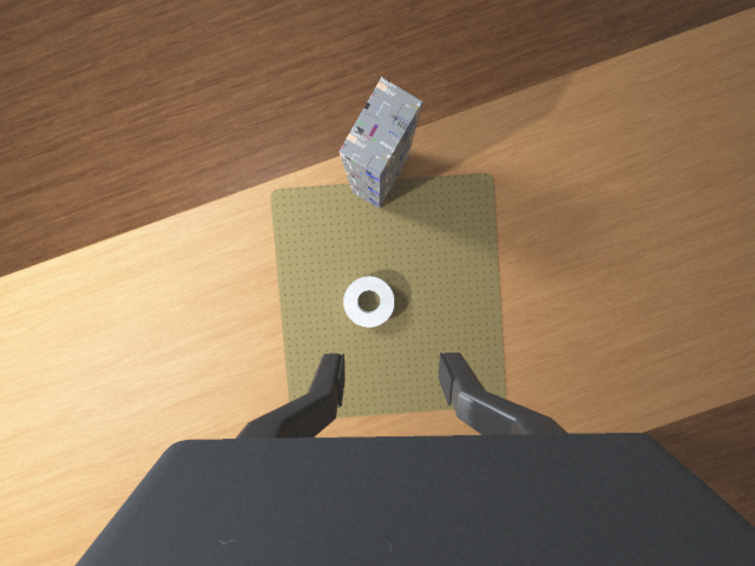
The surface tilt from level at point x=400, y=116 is 0°.
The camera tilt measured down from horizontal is 87°.
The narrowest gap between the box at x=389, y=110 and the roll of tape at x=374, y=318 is 9.5 centimetres.
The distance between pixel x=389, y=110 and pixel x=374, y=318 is 24.7 centimetres.
